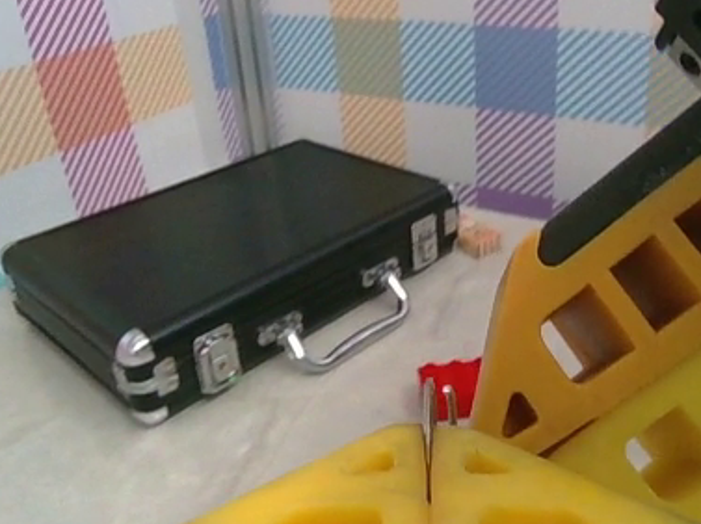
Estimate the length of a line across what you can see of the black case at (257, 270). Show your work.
Real span ≈ 30.9 cm
Endpoints: (57, 343), (454, 200)
Span in the image = √((454 − 57)² + (343 − 200)²) = 422 px
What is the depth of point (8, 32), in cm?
63.5
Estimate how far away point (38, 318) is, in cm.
51.9
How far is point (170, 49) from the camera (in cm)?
79.8
